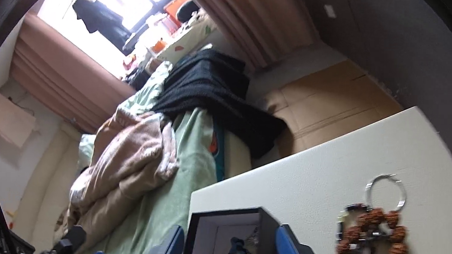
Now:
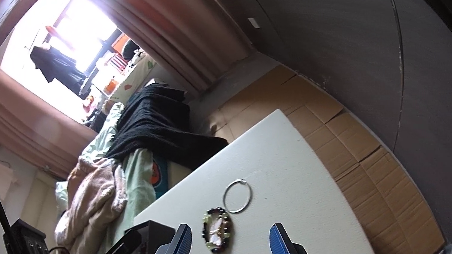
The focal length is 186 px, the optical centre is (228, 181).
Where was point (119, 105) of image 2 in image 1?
[167, 64]
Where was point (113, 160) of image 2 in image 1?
[161, 116]
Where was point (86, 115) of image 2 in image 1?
[125, 72]
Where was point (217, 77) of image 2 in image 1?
[277, 57]
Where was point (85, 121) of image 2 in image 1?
[124, 78]
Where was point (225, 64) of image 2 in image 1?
[289, 46]
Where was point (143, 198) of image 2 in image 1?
[202, 167]
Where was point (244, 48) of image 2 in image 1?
[311, 35]
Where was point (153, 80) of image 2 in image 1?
[210, 45]
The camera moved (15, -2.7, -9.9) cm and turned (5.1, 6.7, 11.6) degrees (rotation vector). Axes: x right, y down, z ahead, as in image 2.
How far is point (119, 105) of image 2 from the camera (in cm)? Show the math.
In image 1: (167, 64)
Lens distortion: too large to triangulate
Depth by eye ≈ 123.1 cm
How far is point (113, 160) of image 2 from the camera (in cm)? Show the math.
In image 1: (161, 116)
Lens distortion: too large to triangulate
Depth by eye ≈ 65.3 cm
